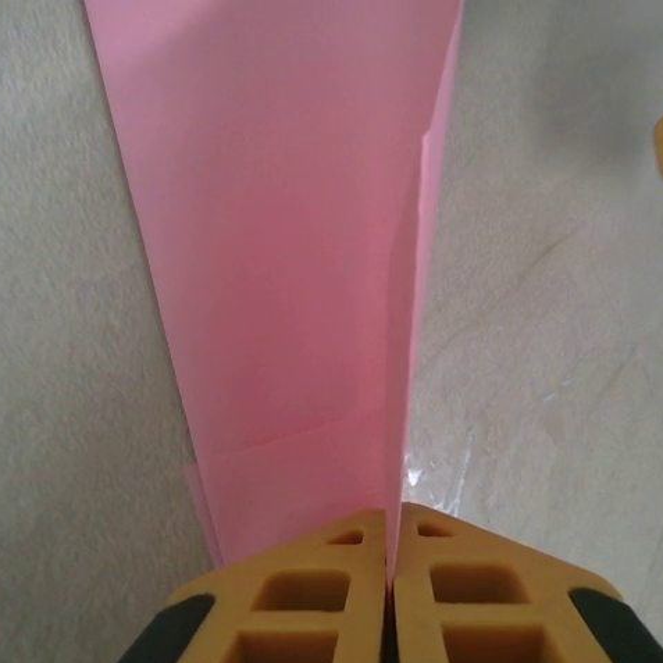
**Relative to the gripper, how far over to the left or right is the paper at pixel [291, 250]?**
2.0cm left

**Would a 2cm advance of the TCP along its approach vector fall short of the paper at pixel [291, 250]?
A: Yes B: No**
A

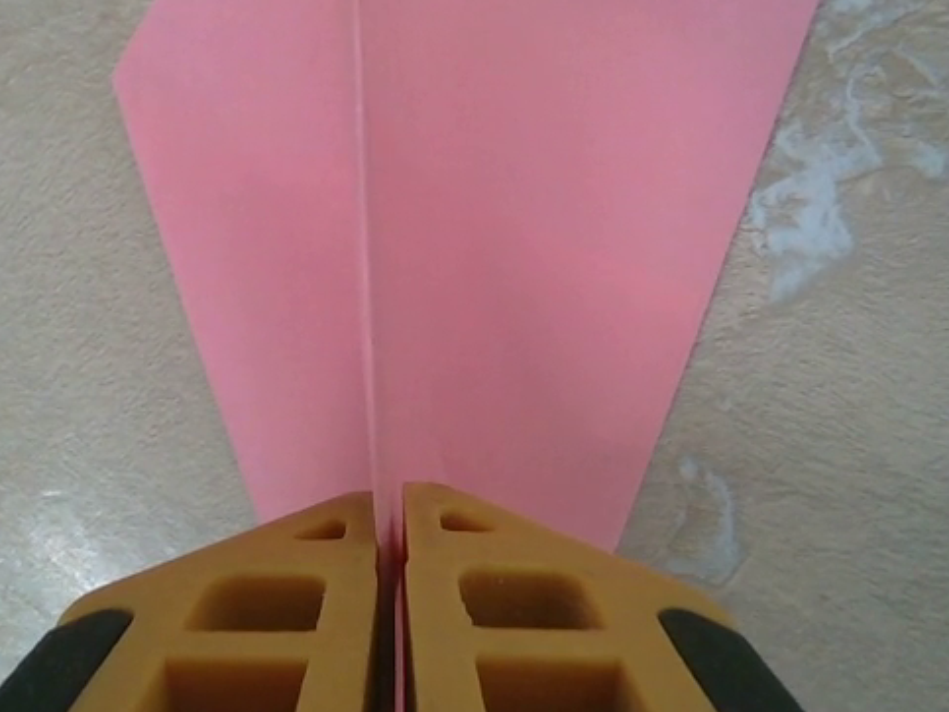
**Relative to the gripper, how far over to the left or right is the paper at pixel [553, 111]?
A: 2.2cm left B: 2.2cm right**
B

**Would a 9cm advance of the TCP along its approach vector fall short of the paper at pixel [553, 111]?
A: No B: Yes**
A

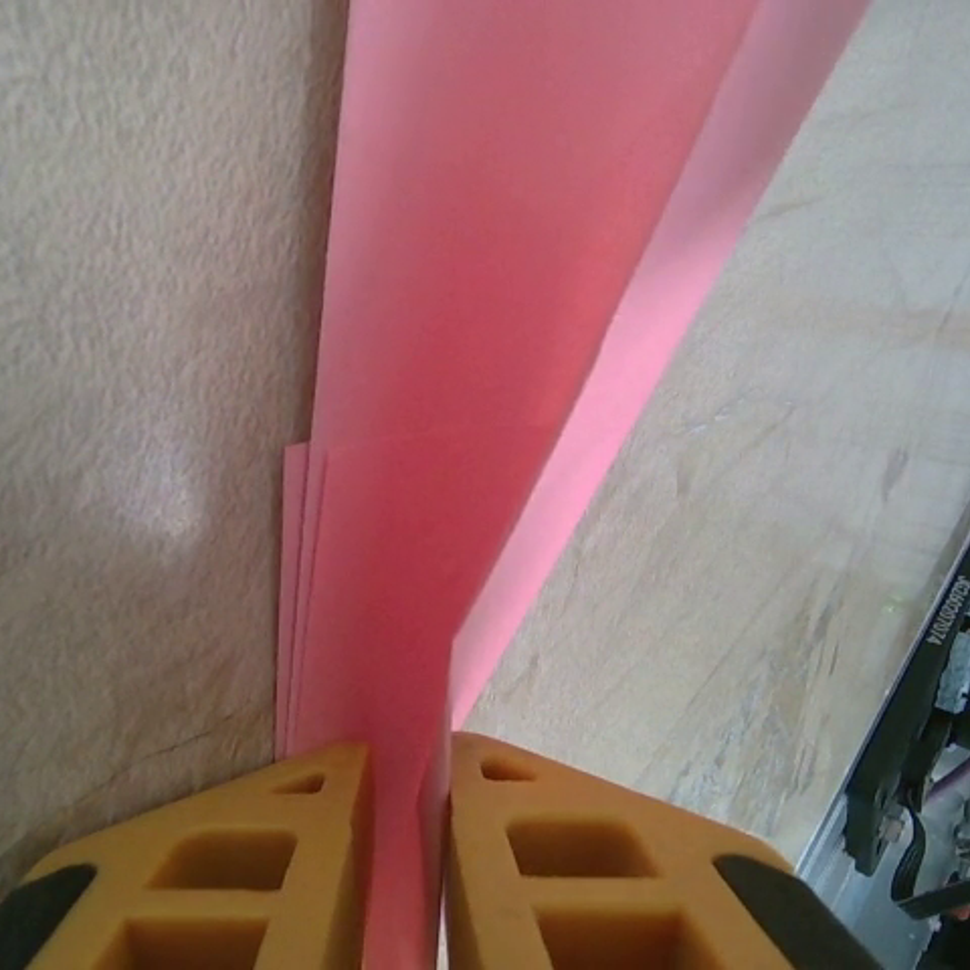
**Relative to the gripper, how far over to the left or right is the paper plane at pixel [518, 304]?**
1.4cm right

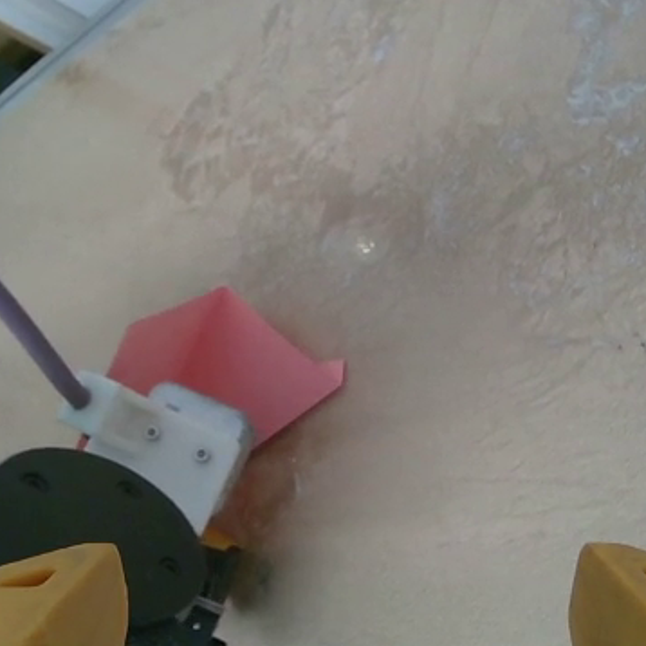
**Relative to the gripper, how far over to the left or right is the paper at pixel [231, 365]?
A: 6.0cm right B: 6.0cm left**
B

